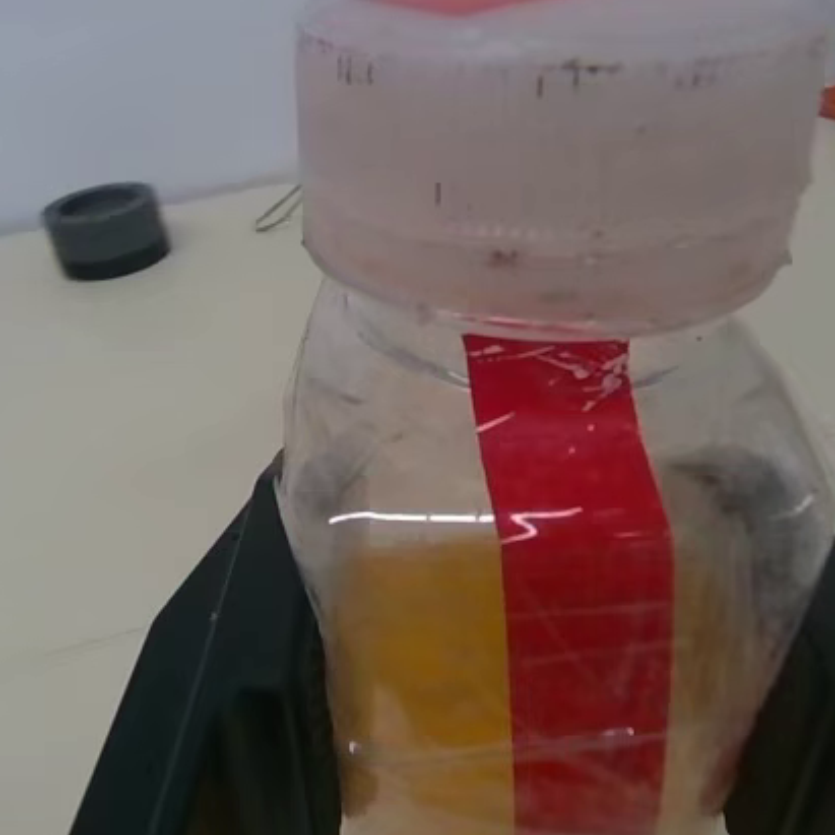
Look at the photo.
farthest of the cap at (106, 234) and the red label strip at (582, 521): cap
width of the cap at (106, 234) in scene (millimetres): 59
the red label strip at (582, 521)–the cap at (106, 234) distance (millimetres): 440
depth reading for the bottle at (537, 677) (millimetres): 61
